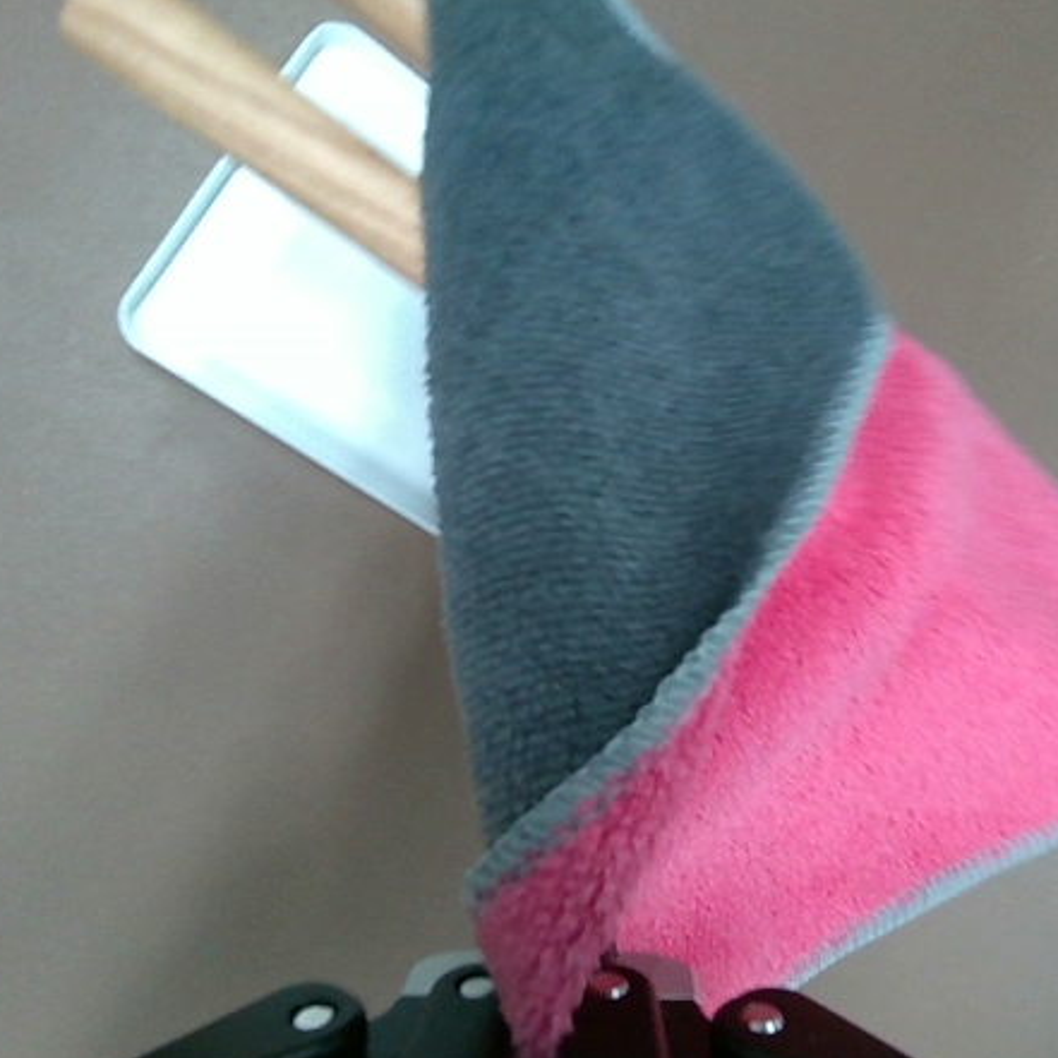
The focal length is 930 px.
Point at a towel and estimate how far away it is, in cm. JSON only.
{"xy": [807, 675], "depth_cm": 16.6}
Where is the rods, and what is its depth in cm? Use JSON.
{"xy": [243, 111], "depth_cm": 13.0}
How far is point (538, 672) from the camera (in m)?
0.130
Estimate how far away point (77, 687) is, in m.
0.246
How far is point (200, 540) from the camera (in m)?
0.253
